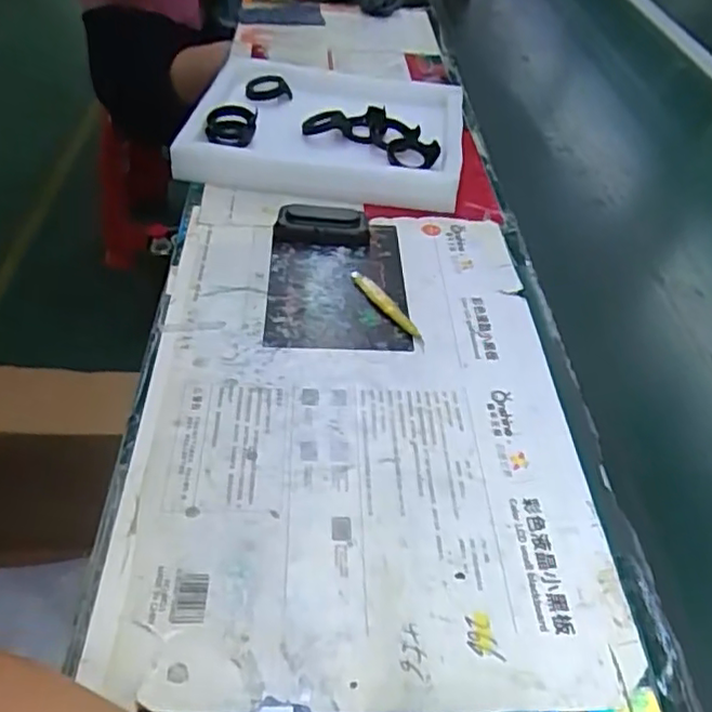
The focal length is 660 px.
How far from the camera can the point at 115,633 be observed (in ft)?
1.403

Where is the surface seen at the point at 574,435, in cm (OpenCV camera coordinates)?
(18.9, 6.9, 56.8)

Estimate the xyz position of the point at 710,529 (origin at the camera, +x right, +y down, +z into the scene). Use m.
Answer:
(0.581, 0.285, 1.075)

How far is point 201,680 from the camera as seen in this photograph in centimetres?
40.8

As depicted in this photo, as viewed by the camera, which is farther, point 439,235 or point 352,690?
point 439,235

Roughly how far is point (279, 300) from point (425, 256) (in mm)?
187

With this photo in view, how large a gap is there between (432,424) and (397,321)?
0.131 meters

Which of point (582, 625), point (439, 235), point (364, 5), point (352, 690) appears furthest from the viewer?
point (364, 5)

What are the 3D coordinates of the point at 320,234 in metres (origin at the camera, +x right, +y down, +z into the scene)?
(-0.040, -0.139, 0.747)

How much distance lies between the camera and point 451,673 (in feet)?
1.390

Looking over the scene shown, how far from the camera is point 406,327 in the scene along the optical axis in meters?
0.651

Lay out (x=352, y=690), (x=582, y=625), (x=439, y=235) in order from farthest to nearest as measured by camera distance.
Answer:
(x=439, y=235) > (x=582, y=625) > (x=352, y=690)

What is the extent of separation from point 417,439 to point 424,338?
125mm

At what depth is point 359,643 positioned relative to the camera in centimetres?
43.1

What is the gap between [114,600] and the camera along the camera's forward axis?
17.44 inches

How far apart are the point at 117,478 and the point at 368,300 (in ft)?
1.001

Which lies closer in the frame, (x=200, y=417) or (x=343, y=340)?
(x=200, y=417)

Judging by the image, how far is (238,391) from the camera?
0.588 metres

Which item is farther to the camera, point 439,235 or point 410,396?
point 439,235

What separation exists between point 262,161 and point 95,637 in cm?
57.5

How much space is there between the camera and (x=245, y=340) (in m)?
0.632

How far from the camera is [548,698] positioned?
16.33 inches

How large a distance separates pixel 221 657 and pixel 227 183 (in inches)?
23.07
